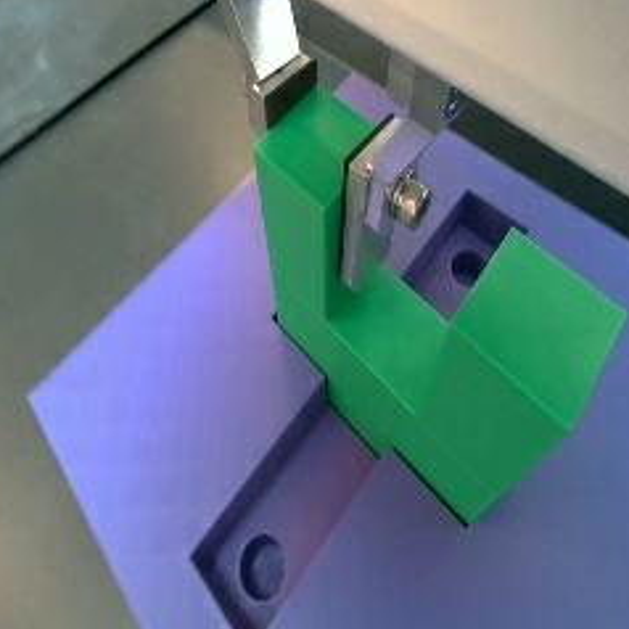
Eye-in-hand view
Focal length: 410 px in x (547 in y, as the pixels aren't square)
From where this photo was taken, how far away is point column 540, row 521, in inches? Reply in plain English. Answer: The camera sees point column 540, row 521 at a depth of 5.8 inches.
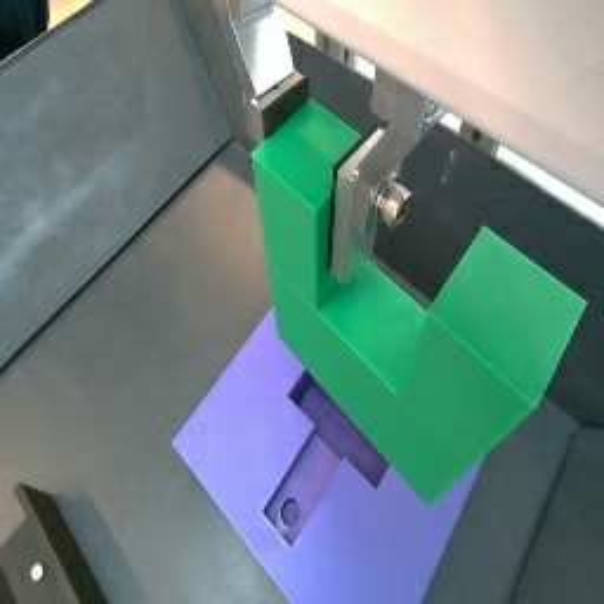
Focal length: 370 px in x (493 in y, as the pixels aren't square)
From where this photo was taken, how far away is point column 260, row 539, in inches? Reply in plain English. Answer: The camera sees point column 260, row 539 at a depth of 12.4 inches.
